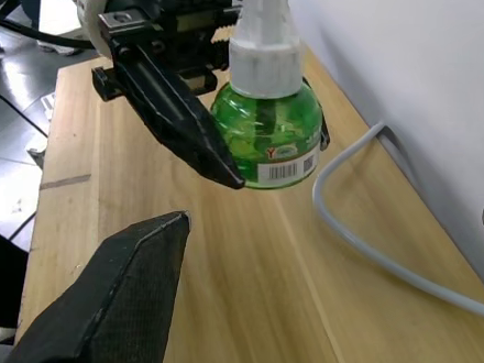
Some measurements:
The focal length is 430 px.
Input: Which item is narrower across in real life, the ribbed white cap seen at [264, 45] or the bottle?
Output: The ribbed white cap
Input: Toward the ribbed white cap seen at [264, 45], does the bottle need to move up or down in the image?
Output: Up
